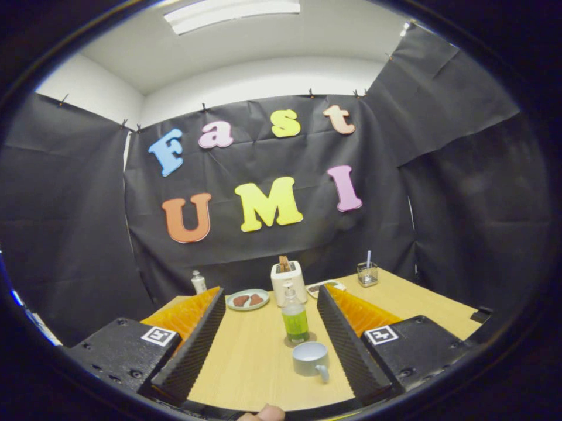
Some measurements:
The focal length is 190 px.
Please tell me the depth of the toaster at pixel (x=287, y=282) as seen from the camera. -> around 64.9 centimeters
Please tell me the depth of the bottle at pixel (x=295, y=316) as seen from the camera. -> around 38.6 centimeters
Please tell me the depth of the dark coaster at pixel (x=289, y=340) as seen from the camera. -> around 39.7 centimeters
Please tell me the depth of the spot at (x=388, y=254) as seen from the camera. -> around 100.2 centimeters
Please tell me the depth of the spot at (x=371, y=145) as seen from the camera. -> around 110.8 centimeters
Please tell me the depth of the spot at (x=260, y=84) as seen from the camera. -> around 118.3 centimeters
